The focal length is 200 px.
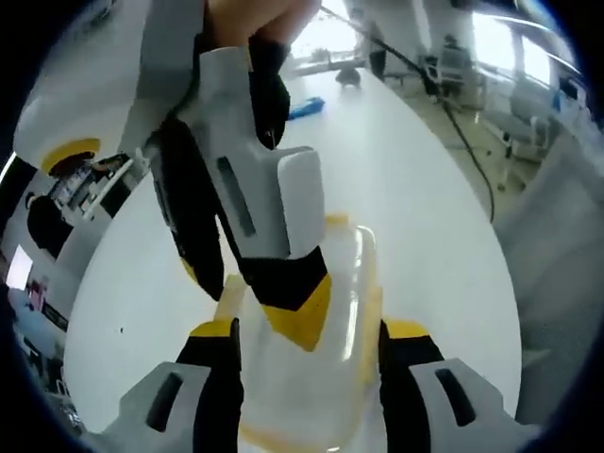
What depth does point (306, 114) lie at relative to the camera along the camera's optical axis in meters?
0.547

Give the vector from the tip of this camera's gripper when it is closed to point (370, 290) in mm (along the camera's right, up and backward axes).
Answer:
(65, -13, -62)

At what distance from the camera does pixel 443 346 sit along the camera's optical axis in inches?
5.04

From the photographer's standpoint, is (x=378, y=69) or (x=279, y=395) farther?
(x=378, y=69)

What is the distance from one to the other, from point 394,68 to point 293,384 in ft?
13.153

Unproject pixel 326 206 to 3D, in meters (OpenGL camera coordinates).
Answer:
(0.025, 0.028, -0.277)

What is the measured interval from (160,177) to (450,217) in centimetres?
29.1

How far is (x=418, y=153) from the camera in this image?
12.07 inches

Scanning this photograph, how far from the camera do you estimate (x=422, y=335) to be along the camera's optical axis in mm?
74

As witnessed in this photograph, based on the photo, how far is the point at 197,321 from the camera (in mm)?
204

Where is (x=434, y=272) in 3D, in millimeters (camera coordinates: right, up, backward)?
(133, -48, -177)

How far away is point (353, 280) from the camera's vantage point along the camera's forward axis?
7.75 inches

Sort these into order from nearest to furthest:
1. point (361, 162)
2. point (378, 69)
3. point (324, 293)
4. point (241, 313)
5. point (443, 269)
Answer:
1. point (324, 293)
2. point (443, 269)
3. point (241, 313)
4. point (361, 162)
5. point (378, 69)

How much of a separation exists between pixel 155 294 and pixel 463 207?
49.0 centimetres

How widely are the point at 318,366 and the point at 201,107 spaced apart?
197 millimetres

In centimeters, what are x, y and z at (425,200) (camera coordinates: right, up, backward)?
(15.9, 3.6, -23.8)

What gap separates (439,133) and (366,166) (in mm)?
2219

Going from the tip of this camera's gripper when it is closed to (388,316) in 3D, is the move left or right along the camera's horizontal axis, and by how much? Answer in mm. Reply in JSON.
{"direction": "right", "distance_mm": 78}

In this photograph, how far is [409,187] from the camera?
0.261 meters

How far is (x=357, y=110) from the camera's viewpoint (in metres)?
0.493

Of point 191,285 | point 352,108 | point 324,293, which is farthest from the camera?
point 352,108

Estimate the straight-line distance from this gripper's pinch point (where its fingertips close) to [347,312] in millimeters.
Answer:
74

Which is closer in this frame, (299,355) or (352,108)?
(299,355)

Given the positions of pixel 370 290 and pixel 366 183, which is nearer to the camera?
pixel 370 290

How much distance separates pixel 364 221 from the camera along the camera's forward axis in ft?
0.797

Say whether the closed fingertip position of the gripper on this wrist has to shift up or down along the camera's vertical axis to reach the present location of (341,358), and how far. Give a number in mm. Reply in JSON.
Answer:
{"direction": "down", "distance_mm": 68}

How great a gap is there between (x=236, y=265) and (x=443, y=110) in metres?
3.262
